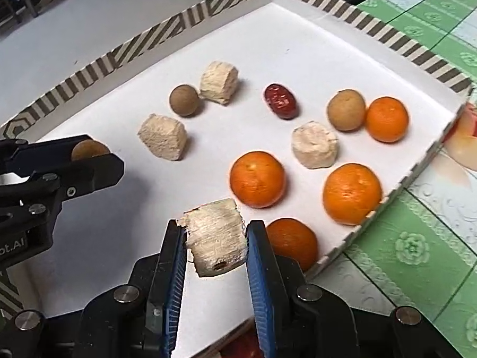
Prompt: To look directly at the beige chunk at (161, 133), should a person facing the camera head-on turn left or right?
Response: right

Prompt: Drawing a vertical line through the red date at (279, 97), how many of the beige chunk and the red date lie strictly to its left in the picture: none or one?
Response: one

